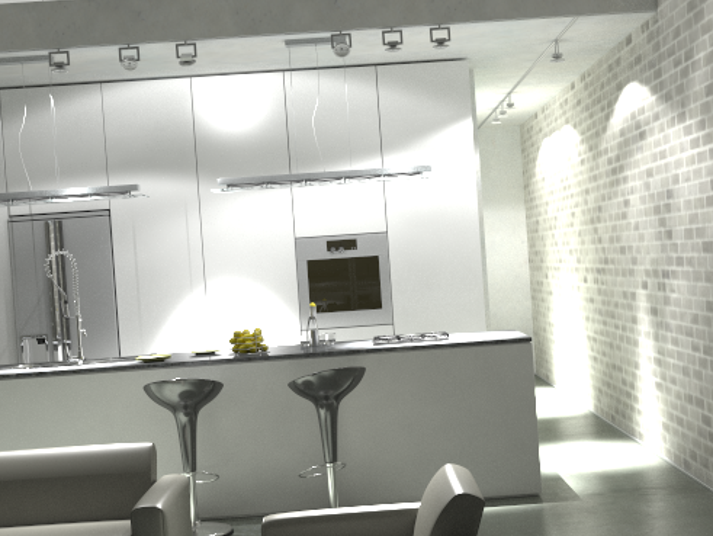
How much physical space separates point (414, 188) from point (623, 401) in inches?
95.2

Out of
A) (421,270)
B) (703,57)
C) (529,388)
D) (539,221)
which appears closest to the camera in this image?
(703,57)

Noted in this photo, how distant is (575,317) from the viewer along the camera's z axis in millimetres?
12265

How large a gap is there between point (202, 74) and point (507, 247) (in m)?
6.51

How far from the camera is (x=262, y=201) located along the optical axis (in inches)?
384

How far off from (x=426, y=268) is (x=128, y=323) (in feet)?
7.50

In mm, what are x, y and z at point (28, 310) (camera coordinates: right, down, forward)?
(-2458, 316, 9737)

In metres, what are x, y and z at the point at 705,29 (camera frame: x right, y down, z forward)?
(1.96, -1.34, 7.18)

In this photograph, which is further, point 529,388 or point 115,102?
point 115,102

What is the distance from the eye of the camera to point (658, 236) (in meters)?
8.63

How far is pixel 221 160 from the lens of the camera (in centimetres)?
977

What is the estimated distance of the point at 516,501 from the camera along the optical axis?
305 inches

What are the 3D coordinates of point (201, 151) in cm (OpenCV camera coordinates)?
(-117, -88, 977)

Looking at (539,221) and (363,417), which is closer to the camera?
(363,417)

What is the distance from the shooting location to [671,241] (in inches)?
326

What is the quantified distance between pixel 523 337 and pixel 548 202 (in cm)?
587

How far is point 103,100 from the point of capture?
9761 millimetres

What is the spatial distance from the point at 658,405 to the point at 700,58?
273 centimetres

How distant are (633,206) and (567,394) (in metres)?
4.05

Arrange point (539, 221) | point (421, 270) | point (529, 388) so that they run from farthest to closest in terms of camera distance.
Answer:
point (539, 221) → point (421, 270) → point (529, 388)

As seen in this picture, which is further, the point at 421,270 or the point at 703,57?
the point at 421,270

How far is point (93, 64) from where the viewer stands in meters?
9.02

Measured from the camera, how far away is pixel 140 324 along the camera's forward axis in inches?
385
